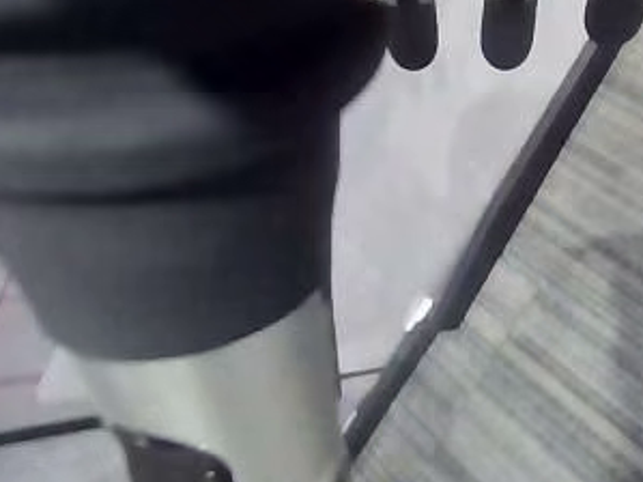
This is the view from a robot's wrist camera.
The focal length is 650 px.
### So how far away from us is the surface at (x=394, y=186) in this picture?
499 millimetres.

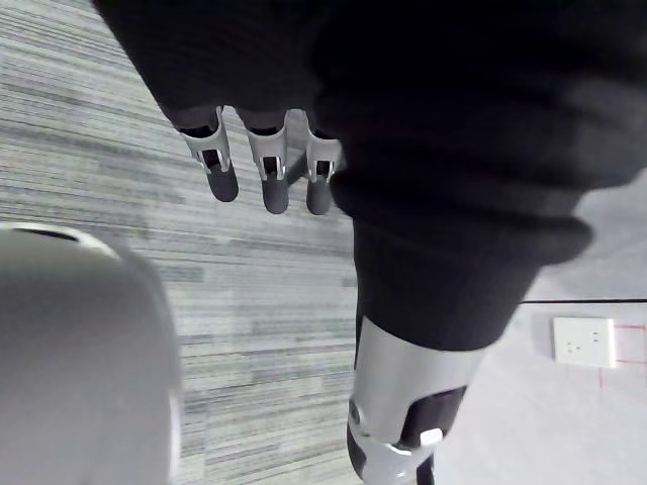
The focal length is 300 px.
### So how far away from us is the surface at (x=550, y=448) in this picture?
581 millimetres.

